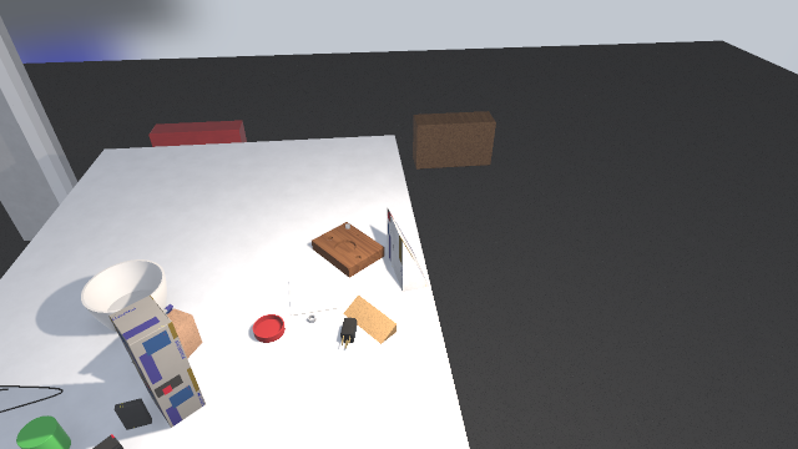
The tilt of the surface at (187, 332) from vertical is 0 degrees.
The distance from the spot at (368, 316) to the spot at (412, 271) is 0.13 meters.
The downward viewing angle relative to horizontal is 37 degrees.
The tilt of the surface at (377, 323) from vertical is 62 degrees.
